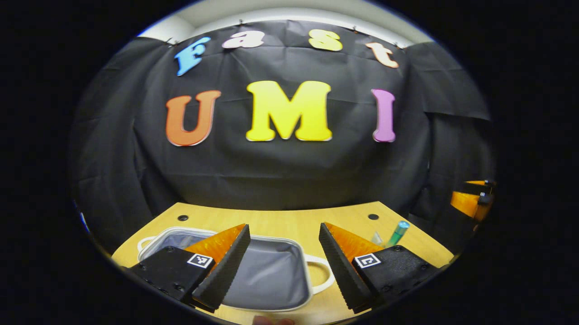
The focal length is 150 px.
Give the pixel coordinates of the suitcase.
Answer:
[266,275]

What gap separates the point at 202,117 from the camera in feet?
1.691

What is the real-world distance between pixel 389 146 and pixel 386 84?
0.378 meters

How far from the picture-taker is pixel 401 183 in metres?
0.609

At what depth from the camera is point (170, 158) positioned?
1.777ft

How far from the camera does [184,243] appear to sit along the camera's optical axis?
0.265 meters

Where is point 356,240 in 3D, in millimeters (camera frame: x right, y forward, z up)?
(55, 91, -71)

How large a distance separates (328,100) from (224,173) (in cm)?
56.2

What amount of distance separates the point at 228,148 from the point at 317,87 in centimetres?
46.5

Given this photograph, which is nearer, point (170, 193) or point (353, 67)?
point (353, 67)

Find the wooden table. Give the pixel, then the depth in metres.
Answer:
[281, 221], 0.516 metres

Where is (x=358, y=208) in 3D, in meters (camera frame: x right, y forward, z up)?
(0.331, 0.595, -0.240)

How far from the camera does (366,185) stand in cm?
60.7

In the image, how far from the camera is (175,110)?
19.32 inches

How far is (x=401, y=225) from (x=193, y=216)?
0.732m

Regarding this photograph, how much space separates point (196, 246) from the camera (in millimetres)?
73

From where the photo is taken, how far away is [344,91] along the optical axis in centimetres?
51.4
